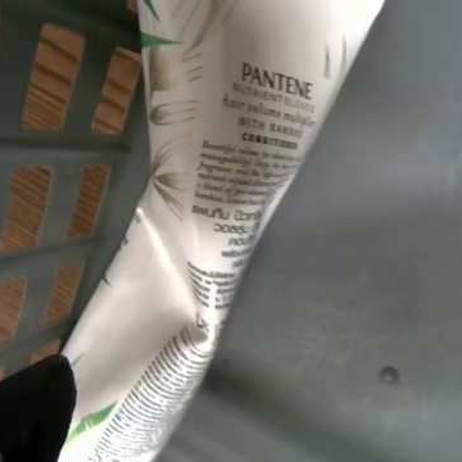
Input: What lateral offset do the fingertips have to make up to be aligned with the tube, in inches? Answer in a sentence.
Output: It comes to 0.3 inches to the left.
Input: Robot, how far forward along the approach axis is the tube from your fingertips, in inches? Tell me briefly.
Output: 1.2 inches ahead.
